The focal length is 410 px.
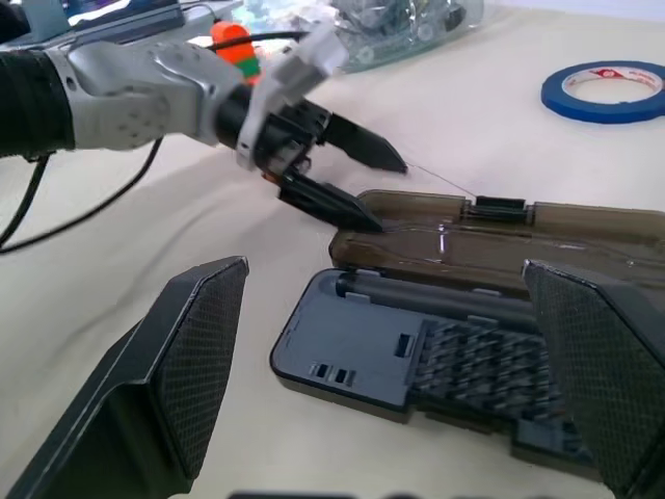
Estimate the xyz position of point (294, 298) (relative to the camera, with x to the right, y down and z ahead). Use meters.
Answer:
(-0.022, 0.033, 0.273)

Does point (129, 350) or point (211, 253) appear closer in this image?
point (129, 350)

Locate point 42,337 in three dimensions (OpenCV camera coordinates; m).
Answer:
(-0.209, 0.064, 0.296)

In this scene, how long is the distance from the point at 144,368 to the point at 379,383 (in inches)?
6.28

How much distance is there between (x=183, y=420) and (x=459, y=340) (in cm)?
17.4

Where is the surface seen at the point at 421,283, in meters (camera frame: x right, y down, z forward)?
(0.057, 0.021, 0.252)

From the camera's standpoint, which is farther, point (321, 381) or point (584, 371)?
point (321, 381)

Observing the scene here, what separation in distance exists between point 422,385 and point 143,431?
0.160 meters

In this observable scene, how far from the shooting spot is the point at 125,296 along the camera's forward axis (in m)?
0.310

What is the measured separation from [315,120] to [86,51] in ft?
0.508

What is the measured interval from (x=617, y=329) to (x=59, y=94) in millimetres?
291

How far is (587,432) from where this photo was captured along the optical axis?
7.5 centimetres

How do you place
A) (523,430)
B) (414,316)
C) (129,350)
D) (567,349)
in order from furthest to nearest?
1. (414,316)
2. (523,430)
3. (567,349)
4. (129,350)

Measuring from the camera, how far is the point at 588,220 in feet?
0.848

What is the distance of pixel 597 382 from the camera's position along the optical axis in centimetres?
7.2

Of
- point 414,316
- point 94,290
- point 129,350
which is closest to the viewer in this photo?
point 129,350

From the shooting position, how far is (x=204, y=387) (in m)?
0.073

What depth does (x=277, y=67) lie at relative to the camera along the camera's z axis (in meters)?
0.263

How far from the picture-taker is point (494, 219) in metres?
0.281

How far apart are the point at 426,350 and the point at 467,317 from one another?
3.3 centimetres

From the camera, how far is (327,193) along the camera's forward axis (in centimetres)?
29.3

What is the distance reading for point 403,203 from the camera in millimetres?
301

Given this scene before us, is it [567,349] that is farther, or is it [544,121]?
[544,121]
